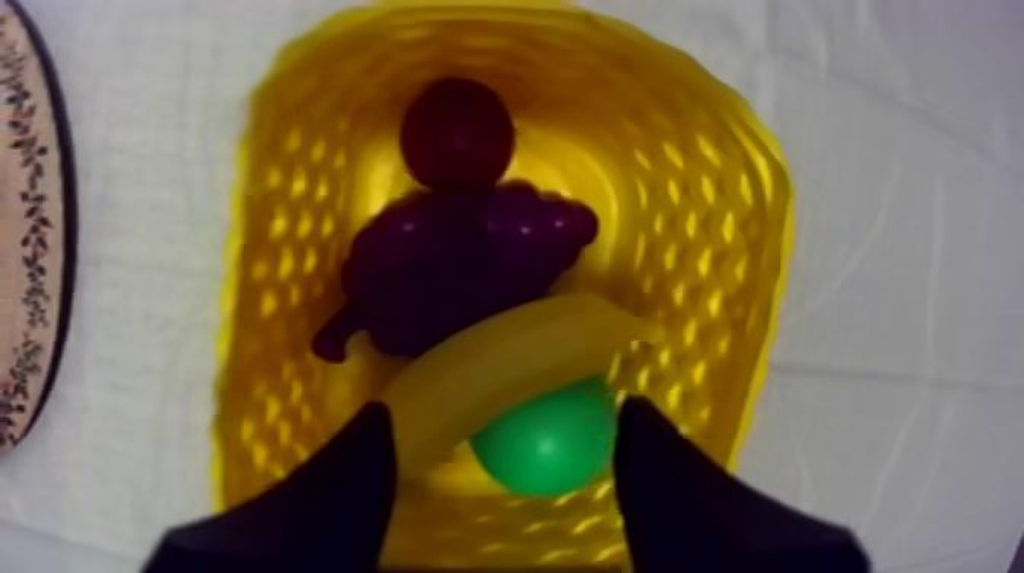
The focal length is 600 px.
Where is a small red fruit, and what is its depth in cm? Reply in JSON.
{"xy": [456, 134], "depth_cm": 21.6}
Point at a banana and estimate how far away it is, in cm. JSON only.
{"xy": [518, 358], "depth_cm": 20.8}
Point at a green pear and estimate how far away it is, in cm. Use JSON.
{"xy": [549, 444], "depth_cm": 23.4}
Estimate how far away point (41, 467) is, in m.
0.237
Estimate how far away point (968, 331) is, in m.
0.339
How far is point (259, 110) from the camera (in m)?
0.144
